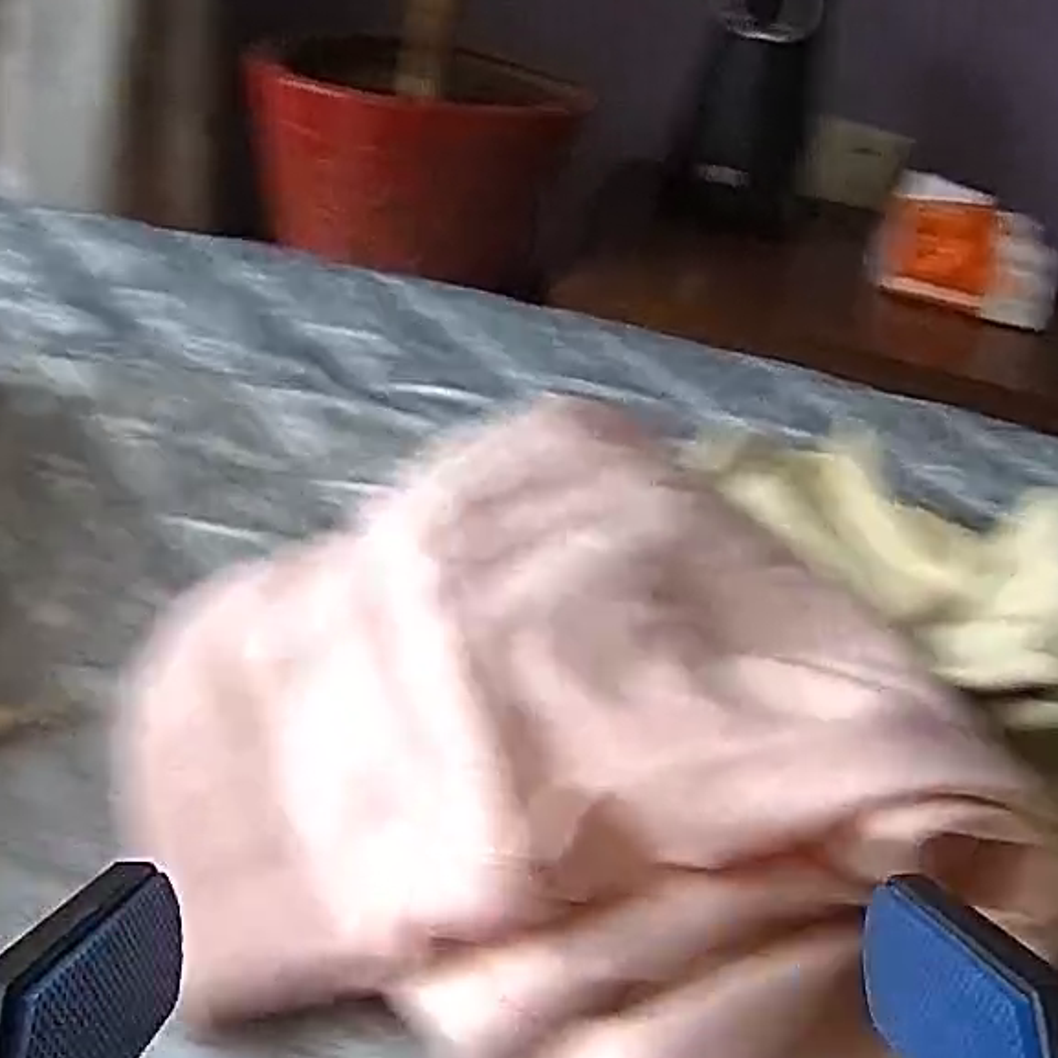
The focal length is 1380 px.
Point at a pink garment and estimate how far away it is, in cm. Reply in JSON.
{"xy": [540, 761], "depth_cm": 22.2}
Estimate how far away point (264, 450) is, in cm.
37.2
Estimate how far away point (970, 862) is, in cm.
22.9
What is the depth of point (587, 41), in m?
1.194
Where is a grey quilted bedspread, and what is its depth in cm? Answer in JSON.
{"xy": [173, 406], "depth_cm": 38.3}
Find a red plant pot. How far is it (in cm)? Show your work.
Position in the image: (367, 175)
Opposite edges: (254, 131), (552, 184)
Span in the image = sqrt((552 - 254)^2 + (184 - 131)^2) = 303 px
Actual span ≈ 21.3 cm
Distance = focal length * actual span / span in the image = 1380 * 21.3 / 303 = 97.0 cm
